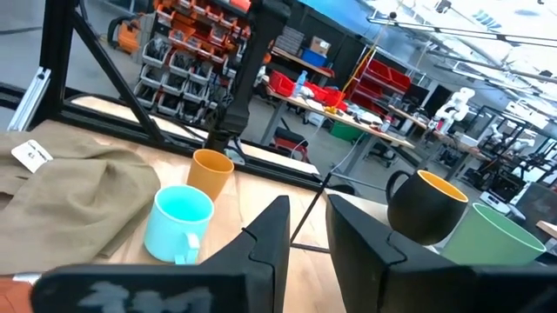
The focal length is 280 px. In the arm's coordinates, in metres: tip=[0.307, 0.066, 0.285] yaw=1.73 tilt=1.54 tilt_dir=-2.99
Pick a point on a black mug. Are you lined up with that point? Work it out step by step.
Black mug: pixel (428, 203)
Spot straight below the gripper: below the picture
Gap right in the picture: about 0.269 m
Gap up in the picture: about 0.281 m
Picture right, in the arm's axes = (cos(yaw), sin(yaw)) = (cos(1.73), sin(1.73)) = (-0.159, 0.987)
Picture up, in the arm's axes = (-sin(yaw), cos(yaw)) = (-0.987, -0.159)
Move = gap right * picture right + gap up * picture up = 0.269 * (-0.159, 0.987) + 0.281 * (-0.987, -0.159) = (-0.320, 0.221) m
New position = tip + move = (0.307, 0.066) + (-0.320, 0.221) = (-0.013, 0.287) m
Distance to move = sqrt((-0.320)^2 + 0.221^2) = 0.389 m
Lined up (within 0.02 m)? 0.389 >= 0.02, so no
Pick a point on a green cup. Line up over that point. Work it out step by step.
Green cup: pixel (490, 242)
Spot straight below the gripper: below the picture
Gap right in the picture: about 0.283 m
Gap up in the picture: about 0.173 m
Picture right, in the arm's axes = (cos(yaw), sin(yaw)) = (cos(1.73), sin(1.73)) = (-0.159, 0.987)
Picture up, in the arm's axes = (-sin(yaw), cos(yaw)) = (-0.987, -0.159)
Move = gap right * picture right + gap up * picture up = 0.283 * (-0.159, 0.987) + 0.173 * (-0.987, -0.159) = (-0.216, 0.252) m
New position = tip + move = (0.307, 0.066) + (-0.216, 0.252) = (0.091, 0.318) m
Distance to move = sqrt((-0.216)^2 + 0.252^2) = 0.332 m
Lined up already (within 0.02 m)? 0.332 >= 0.02, so no
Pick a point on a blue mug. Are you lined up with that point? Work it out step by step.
Blue mug: pixel (175, 196)
Spot straight below the gripper: below the picture
Gap right in the picture: about -0.099 m
Gap up in the picture: about 0.281 m
Picture right, in the arm's axes = (cos(yaw), sin(yaw)) = (cos(1.73), sin(1.73)) = (-0.159, 0.987)
Picture up, in the arm's axes = (-sin(yaw), cos(yaw)) = (-0.987, -0.159)
Move = gap right * picture right + gap up * picture up = -0.099 * (-0.159, 0.987) + 0.281 * (-0.987, -0.159) = (-0.262, -0.142) m
New position = tip + move = (0.307, 0.066) + (-0.262, -0.142) = (0.045, -0.076) m
Distance to move = sqrt((-0.262)^2 + (-0.142)^2) = 0.298 m
Lined up (within 0.02 m)? 0.298 >= 0.02, so no
